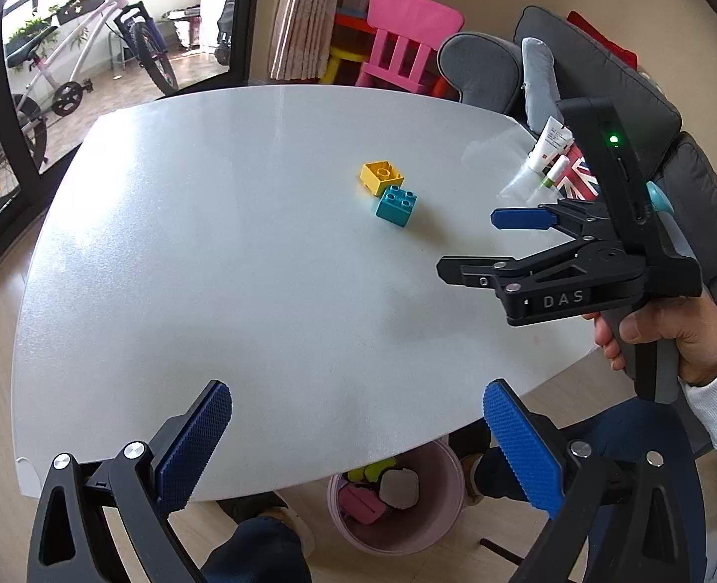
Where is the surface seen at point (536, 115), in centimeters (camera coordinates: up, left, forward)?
(45.3, -45.3, 58.7)

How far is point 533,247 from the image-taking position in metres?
0.338

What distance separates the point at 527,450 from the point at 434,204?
29.7 centimetres

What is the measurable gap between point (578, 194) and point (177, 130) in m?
0.635

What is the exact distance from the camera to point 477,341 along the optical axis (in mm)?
247

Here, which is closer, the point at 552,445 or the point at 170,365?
the point at 552,445

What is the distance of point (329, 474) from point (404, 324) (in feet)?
0.416

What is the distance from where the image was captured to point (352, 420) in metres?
0.192

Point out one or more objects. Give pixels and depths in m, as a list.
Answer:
- pink bin (397,505): 0.474 m

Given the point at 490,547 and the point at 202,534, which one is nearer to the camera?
the point at 202,534

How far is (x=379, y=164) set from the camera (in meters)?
0.309

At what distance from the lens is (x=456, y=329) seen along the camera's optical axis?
0.248 m

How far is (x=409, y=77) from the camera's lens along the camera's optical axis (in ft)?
3.226

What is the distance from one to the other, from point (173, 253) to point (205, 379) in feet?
0.372

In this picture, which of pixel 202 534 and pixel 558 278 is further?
pixel 202 534

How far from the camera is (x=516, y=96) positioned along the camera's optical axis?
59.3cm

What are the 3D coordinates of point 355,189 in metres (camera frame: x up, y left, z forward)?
(0.107, 0.003, 0.310)

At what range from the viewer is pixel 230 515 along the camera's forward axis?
1.357 feet
